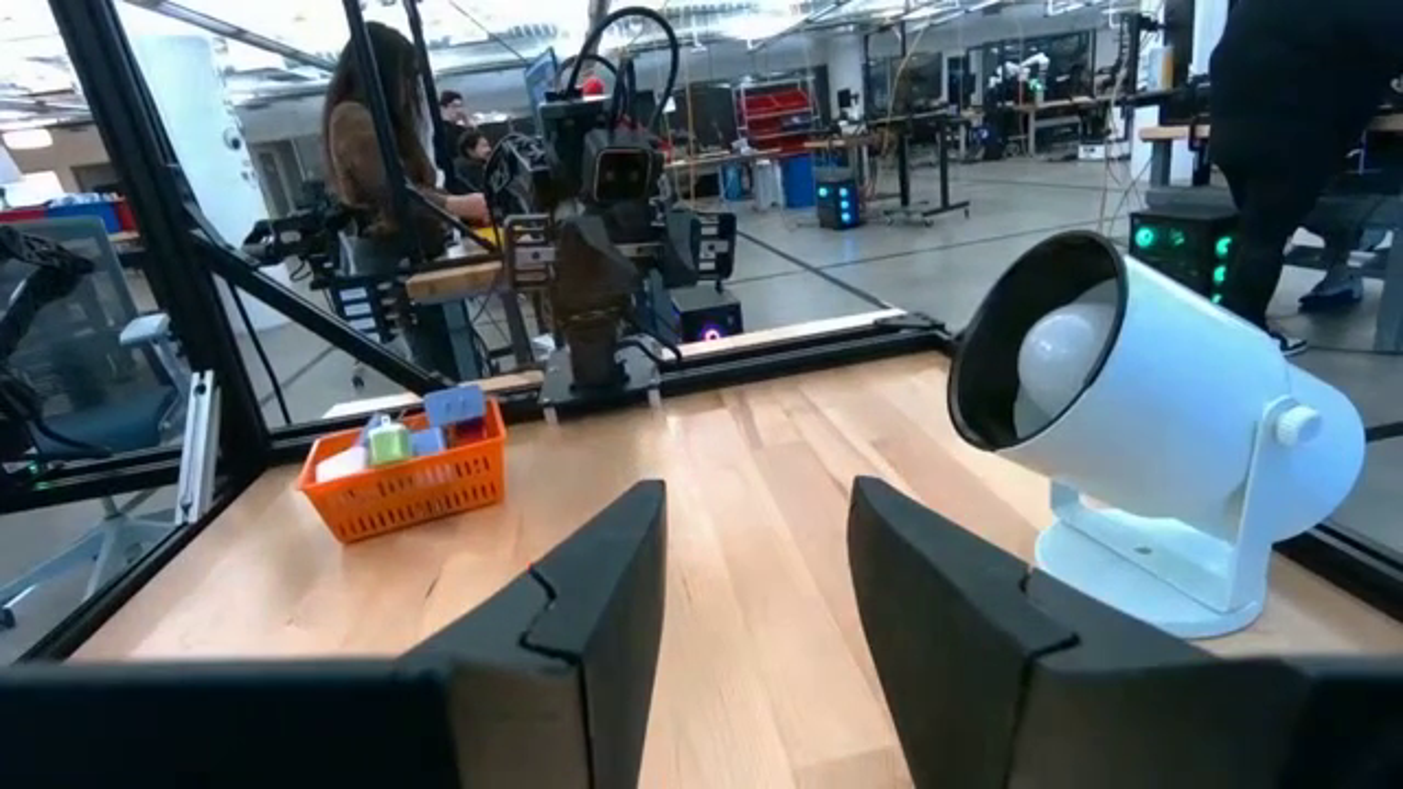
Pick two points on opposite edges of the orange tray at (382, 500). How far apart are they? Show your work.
Physical size ≈ 13.9 cm
Opposite edges: (308, 496), (503, 447)
Size in the image = √((503 − 308)² + (496 − 447)²) = 201 px
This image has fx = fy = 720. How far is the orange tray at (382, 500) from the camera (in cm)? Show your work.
Distance from the camera = focal length × physical size ÷ size in the image = 720 × 13.9 ÷ 201 = 49.8 cm
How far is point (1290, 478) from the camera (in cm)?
30.1
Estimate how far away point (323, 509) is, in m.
0.512
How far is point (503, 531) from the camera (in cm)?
52.5
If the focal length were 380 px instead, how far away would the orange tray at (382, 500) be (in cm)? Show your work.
Distance from the camera = focal length × physical size ÷ size in the image = 380 × 13.9 ÷ 201 = 26.3 cm
